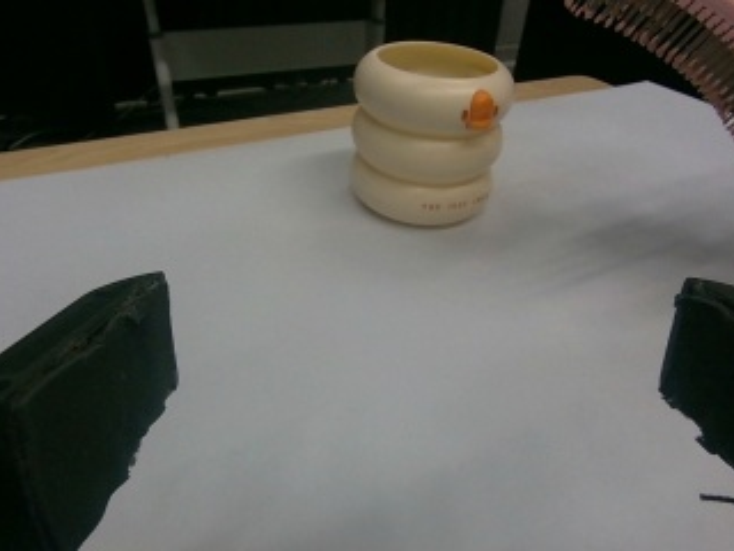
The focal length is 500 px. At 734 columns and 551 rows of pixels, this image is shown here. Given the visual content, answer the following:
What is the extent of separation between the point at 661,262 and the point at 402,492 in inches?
9.57

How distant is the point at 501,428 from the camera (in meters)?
0.221

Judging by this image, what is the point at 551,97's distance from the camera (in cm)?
56.8

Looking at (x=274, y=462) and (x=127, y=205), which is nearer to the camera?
(x=274, y=462)

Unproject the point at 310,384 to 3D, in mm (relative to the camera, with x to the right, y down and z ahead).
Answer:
(-26, 51, 234)

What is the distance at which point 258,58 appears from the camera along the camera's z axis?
1.686m

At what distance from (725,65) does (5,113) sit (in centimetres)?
202.8

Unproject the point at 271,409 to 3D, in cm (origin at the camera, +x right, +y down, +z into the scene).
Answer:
(-4.2, 6.0, 22.2)

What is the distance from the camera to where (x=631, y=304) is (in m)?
0.292

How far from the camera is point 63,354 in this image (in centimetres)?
6.5

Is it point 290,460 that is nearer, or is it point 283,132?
point 290,460

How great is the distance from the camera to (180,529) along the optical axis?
18.0cm

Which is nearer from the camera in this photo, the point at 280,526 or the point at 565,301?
the point at 280,526

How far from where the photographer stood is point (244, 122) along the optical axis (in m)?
0.510

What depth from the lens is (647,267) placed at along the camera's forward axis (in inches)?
12.72

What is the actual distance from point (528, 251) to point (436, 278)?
0.073 m

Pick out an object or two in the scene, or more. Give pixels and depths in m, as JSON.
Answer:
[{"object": "cup", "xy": [432, 132], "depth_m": 0.295}]

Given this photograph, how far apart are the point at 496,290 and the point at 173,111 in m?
1.591
